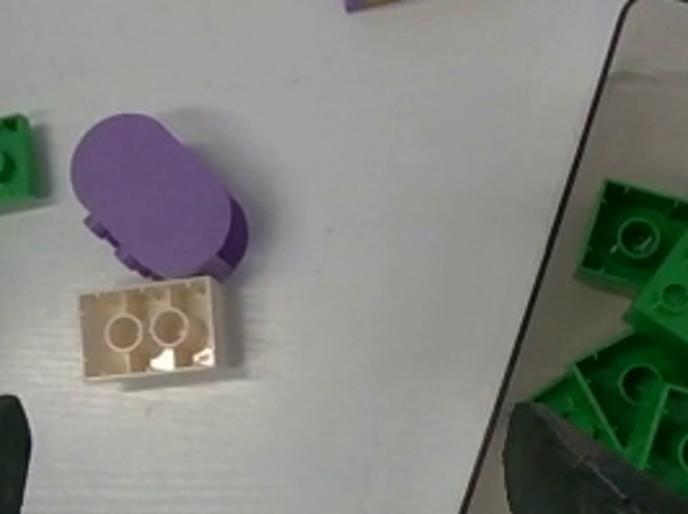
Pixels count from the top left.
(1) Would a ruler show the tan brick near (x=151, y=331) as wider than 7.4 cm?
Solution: nope
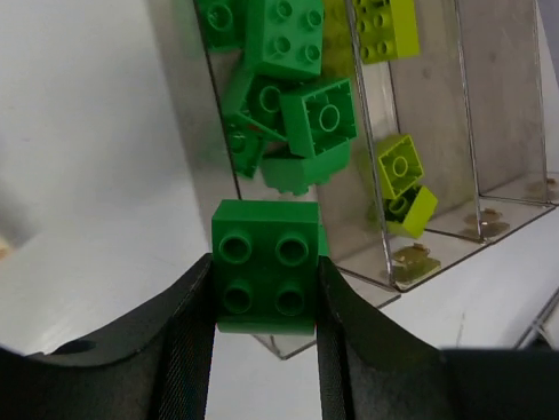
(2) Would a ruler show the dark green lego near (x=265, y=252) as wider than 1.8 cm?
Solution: yep
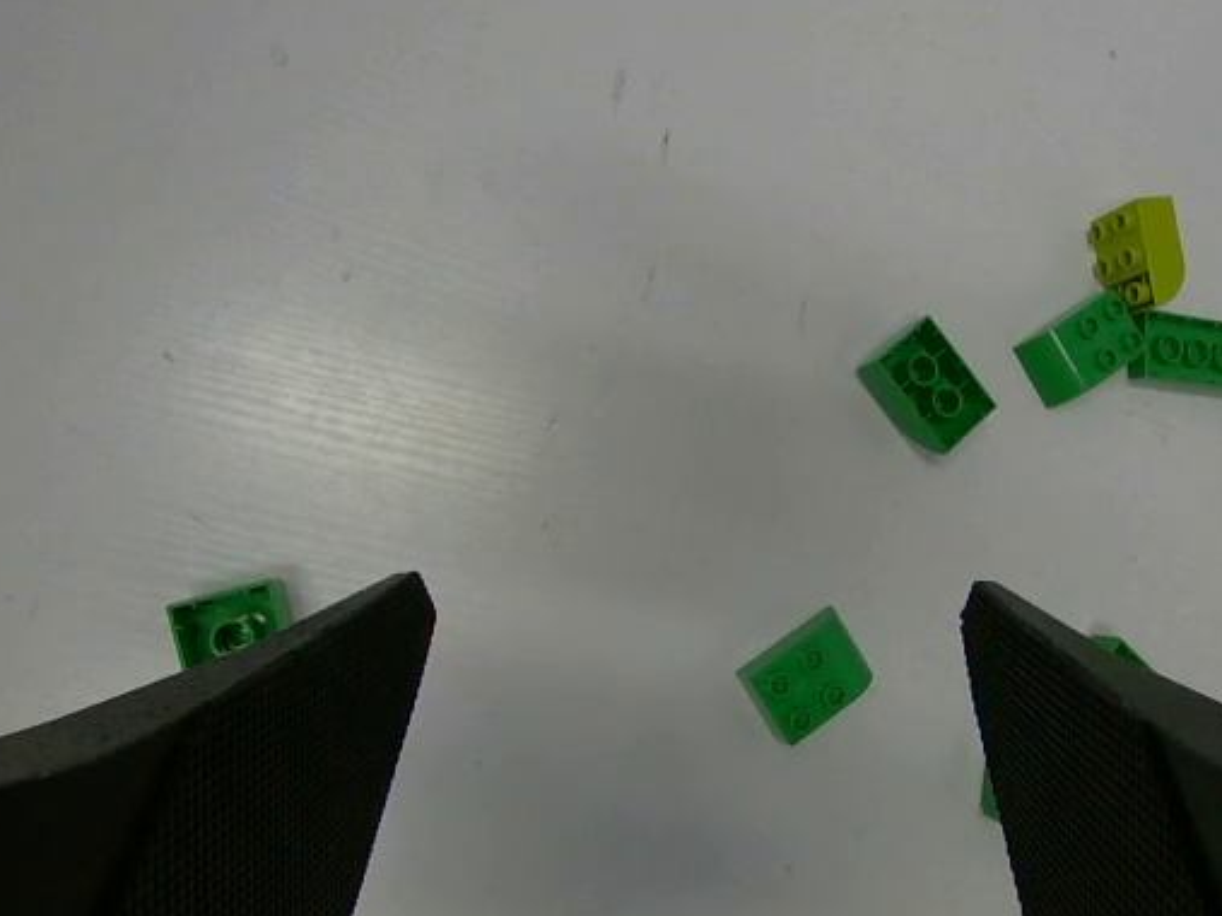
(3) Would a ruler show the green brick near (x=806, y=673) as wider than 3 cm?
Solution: yep
